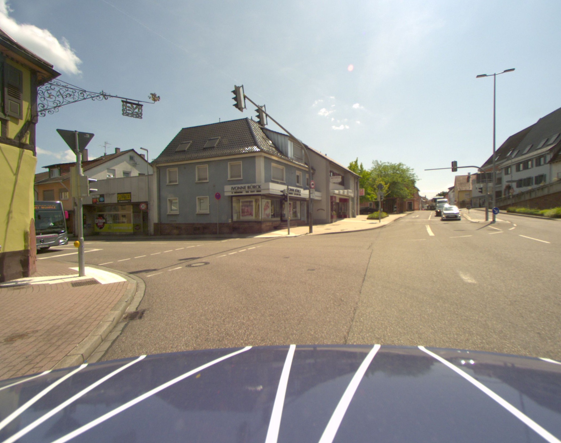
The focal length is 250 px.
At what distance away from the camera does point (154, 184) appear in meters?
24.0

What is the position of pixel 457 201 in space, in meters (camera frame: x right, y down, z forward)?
(54.15, -6.05, 73.19)

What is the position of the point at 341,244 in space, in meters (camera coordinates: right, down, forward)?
(3.12, 1.18, 12.54)

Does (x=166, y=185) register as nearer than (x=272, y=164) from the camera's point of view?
No

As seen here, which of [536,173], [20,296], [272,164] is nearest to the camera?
[20,296]

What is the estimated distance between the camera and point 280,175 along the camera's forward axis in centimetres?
2246

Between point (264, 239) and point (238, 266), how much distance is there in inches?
327

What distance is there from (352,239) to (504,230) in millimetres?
9938

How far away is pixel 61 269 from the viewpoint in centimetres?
997

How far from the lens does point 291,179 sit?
933 inches

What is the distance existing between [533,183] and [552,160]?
524cm

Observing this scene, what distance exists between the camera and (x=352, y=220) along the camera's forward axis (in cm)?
2836

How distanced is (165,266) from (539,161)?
53.0 meters

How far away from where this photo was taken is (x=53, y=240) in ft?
49.1

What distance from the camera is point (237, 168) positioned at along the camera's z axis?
20.6 m

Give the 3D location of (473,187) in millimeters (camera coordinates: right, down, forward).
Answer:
(48169, -8366, 59357)

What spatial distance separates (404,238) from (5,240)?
16057 mm

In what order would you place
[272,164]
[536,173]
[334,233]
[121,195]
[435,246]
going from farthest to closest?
[536,173]
[121,195]
[272,164]
[334,233]
[435,246]

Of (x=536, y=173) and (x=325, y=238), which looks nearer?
(x=325, y=238)

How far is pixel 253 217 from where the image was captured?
20570 mm

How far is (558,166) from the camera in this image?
107 ft

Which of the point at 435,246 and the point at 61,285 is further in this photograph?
the point at 435,246

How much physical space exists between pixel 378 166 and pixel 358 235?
39.6m
